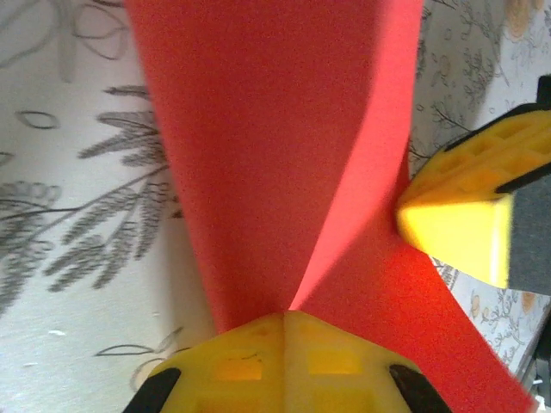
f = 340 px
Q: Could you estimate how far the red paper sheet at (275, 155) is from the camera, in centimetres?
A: 8.9 cm
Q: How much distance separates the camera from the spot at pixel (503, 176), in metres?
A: 0.105 m
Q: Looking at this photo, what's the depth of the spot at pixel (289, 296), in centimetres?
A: 9.6 cm
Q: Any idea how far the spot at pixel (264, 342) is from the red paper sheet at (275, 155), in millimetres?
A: 46 mm
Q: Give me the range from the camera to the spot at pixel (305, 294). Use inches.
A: 3.9 in
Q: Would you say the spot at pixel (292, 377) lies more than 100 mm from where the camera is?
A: no
